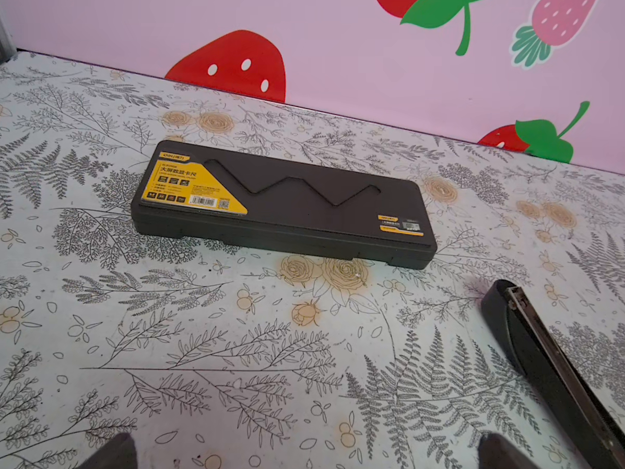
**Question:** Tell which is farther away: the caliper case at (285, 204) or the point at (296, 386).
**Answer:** The caliper case at (285, 204) is deeper.

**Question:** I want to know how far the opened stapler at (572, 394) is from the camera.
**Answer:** About 22.7 cm.

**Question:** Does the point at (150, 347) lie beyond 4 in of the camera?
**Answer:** Yes

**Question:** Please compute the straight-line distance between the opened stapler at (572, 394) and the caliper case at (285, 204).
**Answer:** Somewhere around 23.9 cm.

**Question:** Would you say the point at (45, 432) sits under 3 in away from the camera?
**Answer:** No

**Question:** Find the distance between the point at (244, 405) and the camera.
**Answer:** Approximately 20.8 cm.

